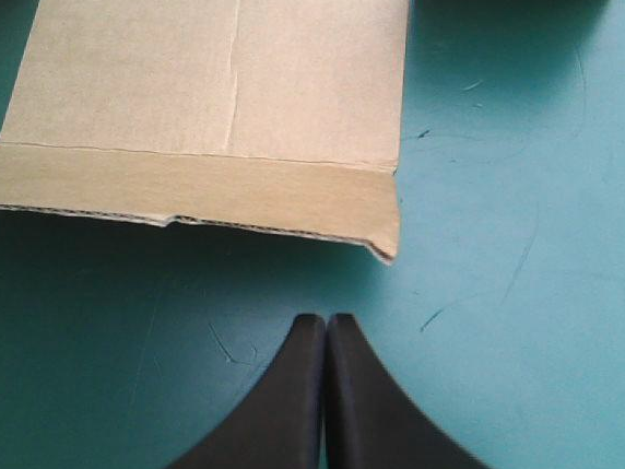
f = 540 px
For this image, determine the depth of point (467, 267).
0.208 m
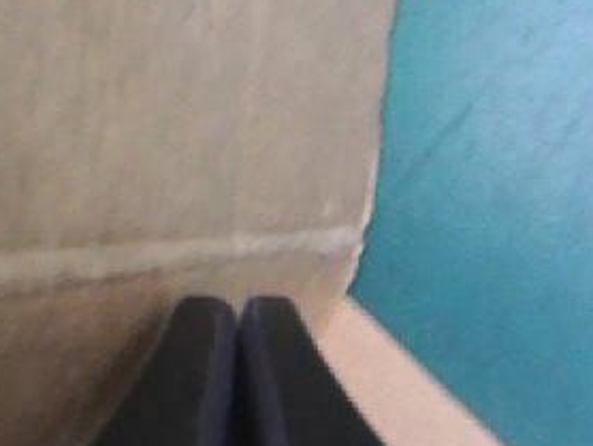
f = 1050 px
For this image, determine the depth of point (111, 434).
0.090 m
